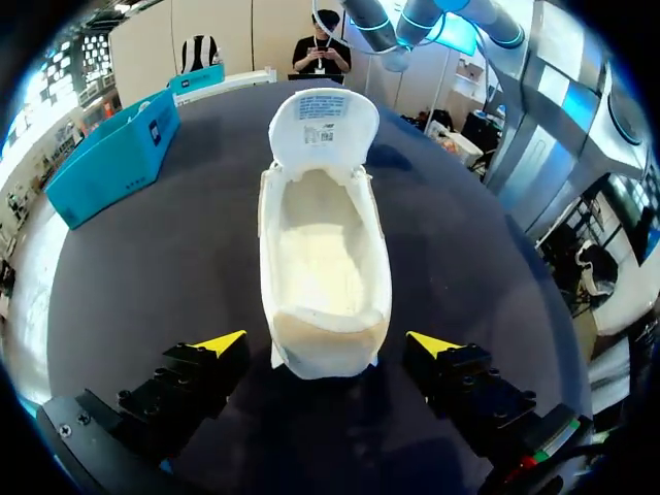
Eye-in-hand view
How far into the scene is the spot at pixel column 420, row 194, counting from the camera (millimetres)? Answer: 320 millimetres
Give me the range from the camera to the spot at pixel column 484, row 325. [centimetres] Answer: 20.3 centimetres
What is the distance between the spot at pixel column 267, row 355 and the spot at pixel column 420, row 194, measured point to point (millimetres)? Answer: 311 millimetres
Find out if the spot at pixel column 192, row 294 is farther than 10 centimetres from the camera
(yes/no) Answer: yes
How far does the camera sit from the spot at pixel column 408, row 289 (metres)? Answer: 0.226 metres
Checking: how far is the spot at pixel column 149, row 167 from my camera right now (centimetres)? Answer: 28.7 centimetres
